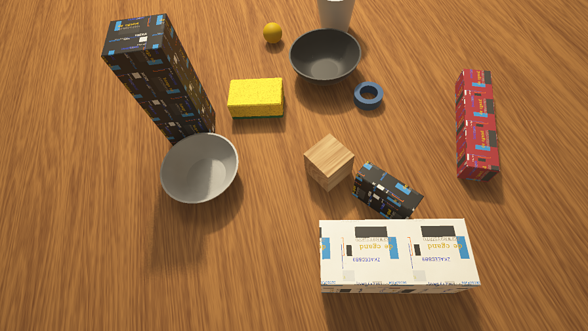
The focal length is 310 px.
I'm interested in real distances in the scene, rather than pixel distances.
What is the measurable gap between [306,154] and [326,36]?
0.276m

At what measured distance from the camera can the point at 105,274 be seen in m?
0.458

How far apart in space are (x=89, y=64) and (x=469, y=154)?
29.87 inches

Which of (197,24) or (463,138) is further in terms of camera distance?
(197,24)

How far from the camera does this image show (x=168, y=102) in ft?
1.478

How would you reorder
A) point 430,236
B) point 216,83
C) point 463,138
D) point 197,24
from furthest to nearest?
point 197,24
point 216,83
point 463,138
point 430,236

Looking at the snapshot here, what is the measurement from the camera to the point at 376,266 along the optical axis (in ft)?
1.161

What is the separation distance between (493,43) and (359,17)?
0.880 ft

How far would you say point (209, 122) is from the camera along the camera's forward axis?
52.9 centimetres

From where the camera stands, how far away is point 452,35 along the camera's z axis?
62.6cm

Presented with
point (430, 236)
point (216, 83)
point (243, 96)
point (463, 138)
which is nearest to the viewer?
point (430, 236)

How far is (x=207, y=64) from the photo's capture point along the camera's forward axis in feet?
2.117

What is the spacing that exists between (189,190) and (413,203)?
1.114 feet

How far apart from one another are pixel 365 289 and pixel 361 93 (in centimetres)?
34.5

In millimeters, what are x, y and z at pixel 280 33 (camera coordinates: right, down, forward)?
(-27, -269, 634)

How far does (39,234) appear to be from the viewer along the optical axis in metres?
0.496

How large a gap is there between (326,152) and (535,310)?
0.333 meters

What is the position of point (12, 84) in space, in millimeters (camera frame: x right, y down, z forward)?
(-600, -173, 665)

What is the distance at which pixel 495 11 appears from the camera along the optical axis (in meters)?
0.648

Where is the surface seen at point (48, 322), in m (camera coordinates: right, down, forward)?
(-0.340, 0.218, 0.433)

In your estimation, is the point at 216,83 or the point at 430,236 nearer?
the point at 430,236

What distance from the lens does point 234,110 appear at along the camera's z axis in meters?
0.548
